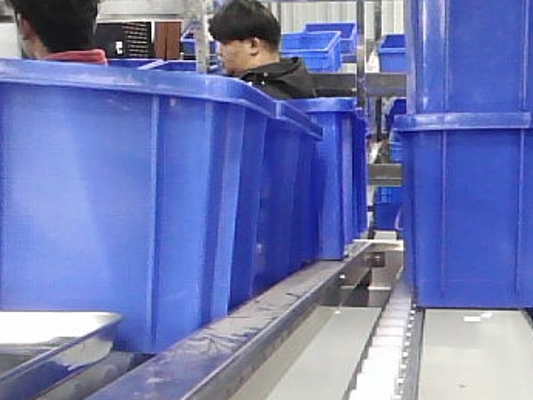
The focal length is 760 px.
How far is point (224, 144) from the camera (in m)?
0.485
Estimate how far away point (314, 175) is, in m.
0.786
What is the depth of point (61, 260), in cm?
46.2
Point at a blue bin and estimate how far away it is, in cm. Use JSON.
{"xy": [33, 184], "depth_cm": 45.6}
